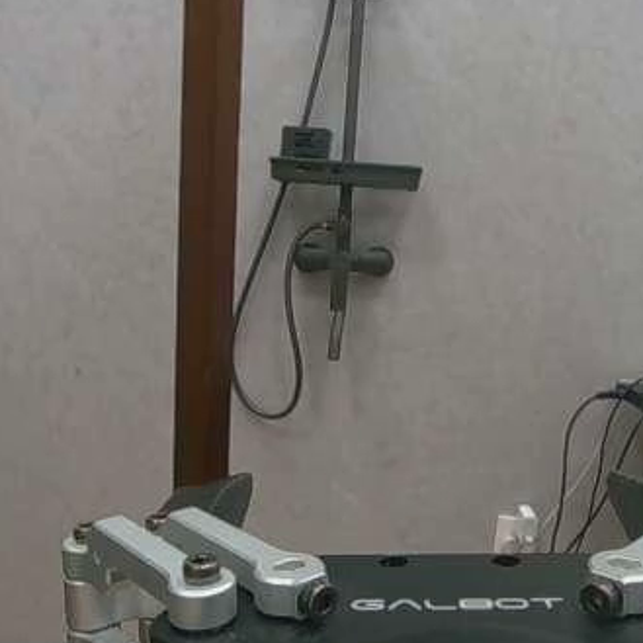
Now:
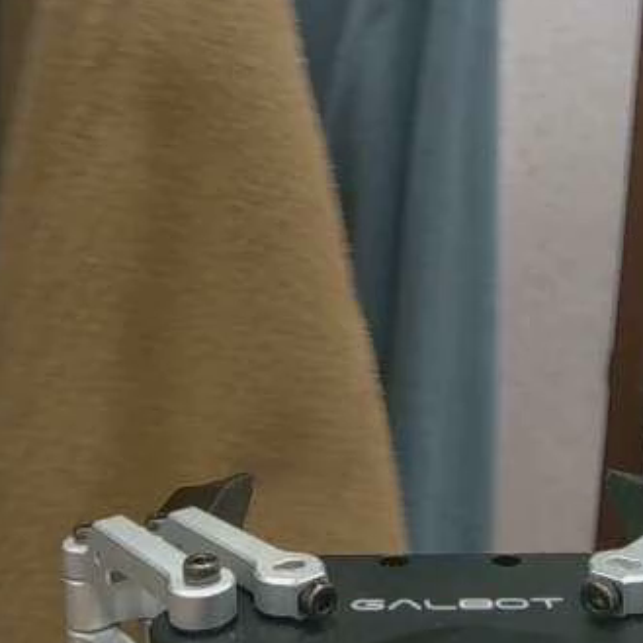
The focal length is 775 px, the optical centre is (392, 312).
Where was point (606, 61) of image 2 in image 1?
hidden
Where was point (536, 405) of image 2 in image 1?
[159, 392]
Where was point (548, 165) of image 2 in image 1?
[157, 132]
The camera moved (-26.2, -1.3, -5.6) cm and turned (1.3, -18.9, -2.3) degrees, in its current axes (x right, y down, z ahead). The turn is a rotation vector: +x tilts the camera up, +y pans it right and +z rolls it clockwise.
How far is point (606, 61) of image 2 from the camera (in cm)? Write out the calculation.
In image 1: hidden, so can't triangulate
Estimated depth ≈ 158.0 cm
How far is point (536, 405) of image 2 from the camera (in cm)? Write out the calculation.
In image 1: (159, 392)
Lens distortion: small
Corrected for the turn = (159, 392) rotated by (-1.3, 18.9, 2.3) degrees = (418, 402)
Shift in x = 418 − 536 = -118 px
Pixels from centre = 418 − 392 = 26 px
Depth = (focal length × move right − pixels from centre × move ahead) / shift = (775 × (-26.2) − 26 × (-5.6)) / (-118) = (-20305 − (-145.6)) / (-118) = -20159.4 / (-118) = 170.8 cm
